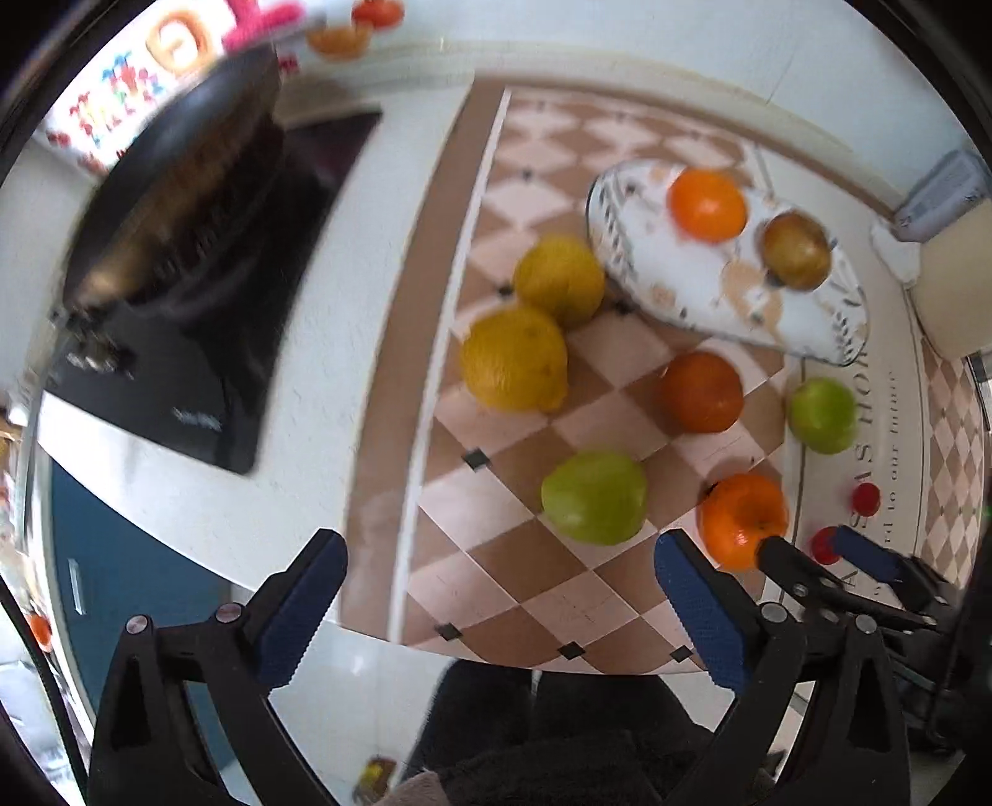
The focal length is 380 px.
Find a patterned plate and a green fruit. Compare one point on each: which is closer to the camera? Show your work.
Patterned plate: pixel (690, 284), depth ~ 24.2 cm
Green fruit: pixel (594, 496), depth ~ 18.6 cm
Compare the depths: 18.6 < 24.2
Closer: green fruit
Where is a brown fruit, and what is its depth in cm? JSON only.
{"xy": [793, 244], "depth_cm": 19.1}
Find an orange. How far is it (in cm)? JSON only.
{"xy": [707, 205], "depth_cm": 20.5}
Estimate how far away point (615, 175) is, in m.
0.239
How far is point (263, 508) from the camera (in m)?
0.242
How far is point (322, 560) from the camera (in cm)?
8.5
